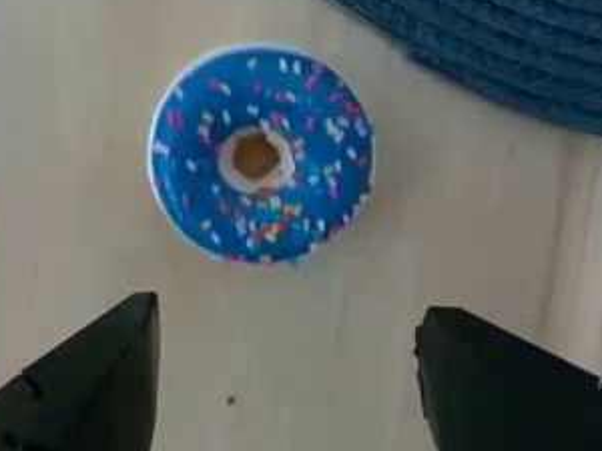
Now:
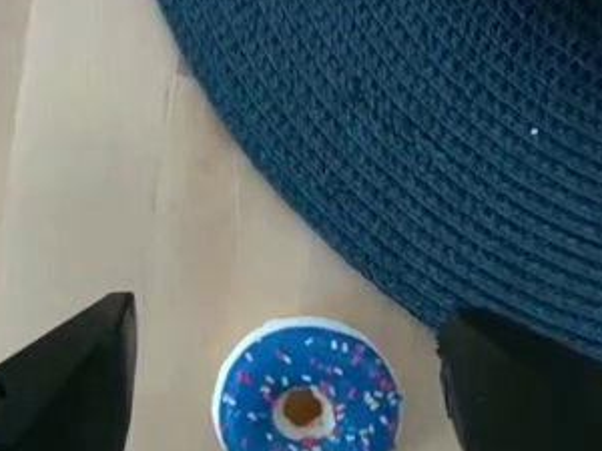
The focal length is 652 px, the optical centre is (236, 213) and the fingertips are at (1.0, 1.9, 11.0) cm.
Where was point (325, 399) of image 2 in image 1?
[280, 139]
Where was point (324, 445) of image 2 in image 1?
[283, 194]
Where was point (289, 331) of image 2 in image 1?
[228, 57]
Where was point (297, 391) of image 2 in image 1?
[247, 137]
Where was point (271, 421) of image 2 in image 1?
[217, 172]
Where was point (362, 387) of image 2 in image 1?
[322, 114]
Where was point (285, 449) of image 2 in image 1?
[237, 203]
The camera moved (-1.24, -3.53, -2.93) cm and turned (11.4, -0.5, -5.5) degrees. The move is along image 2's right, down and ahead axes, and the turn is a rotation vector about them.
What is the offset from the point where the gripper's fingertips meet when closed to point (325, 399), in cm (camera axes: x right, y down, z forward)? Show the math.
In image 1: (280, 139)
Lens distortion: small
Corrected for the turn = (280, 139) rotated by (-11.4, 0.5, 5.5) degrees = (286, 274)
Parallax in y = 274 - 399 = -125 px
Pixels from centre = 274 - 213 = 61 px
Depth = (focal length * move down - pixels from centre * move ahead) / parallax = (652 * (-3.53) - 61 * (-2.93)) / (-125) = (-2301.56 - (-178.73)) / (-125) = -2122.83 / (-125) = 17.0 cm
Right of the camera = (x - centre x) * depth / focal length = (325 - 236) * 17.0 / 652 = 2.3 cm
Down from the camera = (y - centre y) * depth / focal length = (399 - 213) * 17.0 / 652 = 4.8 cm
Offset = (right, down, depth) - fingertips = (2.3, 4.8, 17.0) - (1.0, 1.9, 11.0) = (1.3, 2.9, 6.0) cm
Would the fingertips close on that exact spot? no
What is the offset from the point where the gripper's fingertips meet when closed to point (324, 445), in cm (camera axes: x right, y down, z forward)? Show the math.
In image 1: (283, 194)
Lens distortion: small
Corrected for the turn = (283, 194) rotated by (-11.4, 0.5, 5.5) degrees = (285, 330)
Parallax in y = 330 - 445 = -115 px
Pixels from centre = 330 - 213 = 117 px
Depth = (focal length * move down - pixels from centre * move ahead) / parallax = (652 * (-3.53) - 117 * (-2.93)) / (-115) = (-2301.56 - (-342.81)) / (-115) = -1958.75 / (-115) = 17.0 cm
Right of the camera = (x - centre x) * depth / focal length = (324 - 236) * 17.0 / 652 = 2.3 cm
Down from the camera = (y - centre y) * depth / focal length = (445 - 213) * 17.0 / 652 = 6.0 cm
Offset = (right, down, depth) - fingertips = (2.3, 6.0, 17.0) - (1.0, 1.9, 11.0) = (1.3, 4.1, 6.0) cm
Would the fingertips close on that exact spot? no
